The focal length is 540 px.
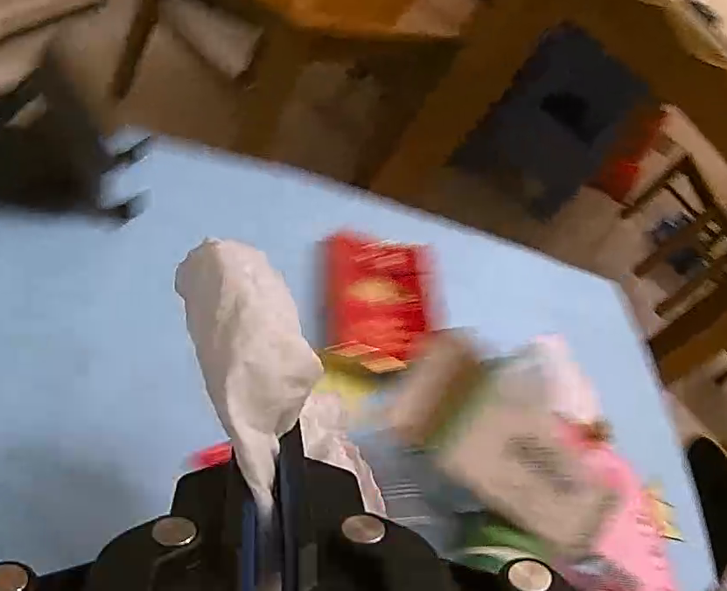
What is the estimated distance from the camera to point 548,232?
63.47 inches

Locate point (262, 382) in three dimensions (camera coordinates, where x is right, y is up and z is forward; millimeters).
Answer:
(-19, -17, 102)

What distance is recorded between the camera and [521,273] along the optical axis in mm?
424

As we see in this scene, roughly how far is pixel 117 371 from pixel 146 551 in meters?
0.17

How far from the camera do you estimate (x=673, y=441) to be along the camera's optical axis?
424mm

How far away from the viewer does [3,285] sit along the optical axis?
0.678 ft

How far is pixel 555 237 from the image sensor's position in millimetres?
1626

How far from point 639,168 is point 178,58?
6.149ft

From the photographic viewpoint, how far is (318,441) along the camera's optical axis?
0.12 metres

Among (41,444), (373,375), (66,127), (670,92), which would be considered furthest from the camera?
(670,92)

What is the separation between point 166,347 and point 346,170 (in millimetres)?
1029

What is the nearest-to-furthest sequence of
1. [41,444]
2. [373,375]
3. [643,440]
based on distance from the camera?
[41,444]
[373,375]
[643,440]

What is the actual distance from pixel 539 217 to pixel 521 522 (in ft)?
5.00

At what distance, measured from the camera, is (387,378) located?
0.950 ft

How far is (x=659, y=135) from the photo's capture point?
77.94 inches

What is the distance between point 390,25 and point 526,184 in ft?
3.52

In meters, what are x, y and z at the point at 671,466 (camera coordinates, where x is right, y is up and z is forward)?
(0.278, -0.145, 0.400)

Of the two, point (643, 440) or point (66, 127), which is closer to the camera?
point (66, 127)

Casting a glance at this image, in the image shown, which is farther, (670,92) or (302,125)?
(302,125)

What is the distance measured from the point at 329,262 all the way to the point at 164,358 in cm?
12.1

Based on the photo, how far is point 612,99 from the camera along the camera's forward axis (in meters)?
1.34

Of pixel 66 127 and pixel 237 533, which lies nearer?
pixel 237 533

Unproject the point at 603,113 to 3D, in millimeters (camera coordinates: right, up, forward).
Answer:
(707, 508, 1372)
